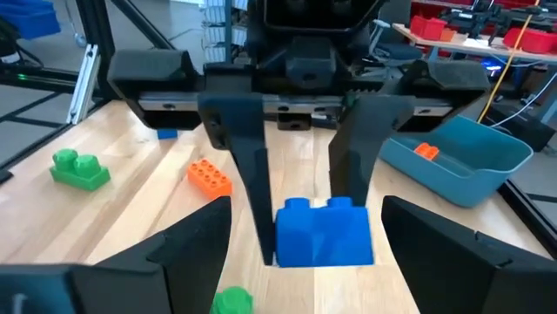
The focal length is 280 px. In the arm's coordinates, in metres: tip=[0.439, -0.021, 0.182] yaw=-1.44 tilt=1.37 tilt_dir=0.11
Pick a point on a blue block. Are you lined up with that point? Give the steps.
Blue block: at (324, 235)
Going straight down, the gripper lands at: (305, 211)
Gap right in the image ≈ 0.007 m
Gap up in the image ≈ -0.007 m
Image right, in the arm's axes = (cos(yaw), sin(yaw)) = (cos(-1.44), sin(-1.44)) = (0.130, -0.991)
Image up, in the arm's axes = (-sin(yaw), cos(yaw)) = (0.991, 0.130)
Move = gap right × image right + gap up × image up = 0.007 × (0.130, -0.991) + (-0.007) × (0.991, 0.130) = (-0.006, -0.008) m
Goal = tip + move = (0.439, -0.021) + (-0.006, -0.008) = (0.433, -0.029) m
Distance to move = √((-0.006)² + (-0.008)²) = 0.010 m
Lined up (within 0.02 m)? 0.010 < 0.02, so yes
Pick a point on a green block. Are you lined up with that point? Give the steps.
Green block: at (78, 171)
Going straight down, the gripper lands at: (305, 211)
Gap right in the image ≈ -0.250 m
Gap up in the image ≈ 0.204 m
Image right, in the arm's axes = (cos(yaw), sin(yaw)) = (cos(-1.44), sin(-1.44)) = (0.130, -0.991)
Image up, in the arm's axes = (-sin(yaw), cos(yaw)) = (0.991, 0.130)
Move = gap right × image right + gap up × image up = -0.250 × (0.130, -0.991) + 0.204 × (0.991, 0.130) = (0.170, 0.274) m
Goal = tip + move = (0.439, -0.021) + (0.170, 0.274) = (0.609, 0.253) m
Distance to move = √(0.170² + 0.274²) = 0.322 m
Lined up (within 0.02 m)? 0.322 ≥ 0.02, so no
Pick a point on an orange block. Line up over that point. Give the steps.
Orange block: at (205, 177)
Going straight down, the gripper lands at: (305, 211)
Gap right in the image ≈ -0.095 m
Gap up in the image ≈ 0.221 m
Image right, in the arm's axes = (cos(yaw), sin(yaw)) = (cos(-1.44), sin(-1.44)) = (0.130, -0.991)
Image up, in the arm's axes = (-sin(yaw), cos(yaw)) = (0.991, 0.130)
Move = gap right × image right + gap up × image up = -0.095 × (0.130, -0.991) + 0.221 × (0.991, 0.130) = (0.207, 0.123) m
Goal = tip + move = (0.439, -0.021) + (0.207, 0.123) = (0.646, 0.102) m
Distance to move = √(0.207² + 0.123²) = 0.241 m
Lined up already (within 0.02 m)? 0.241 ≥ 0.02, so no
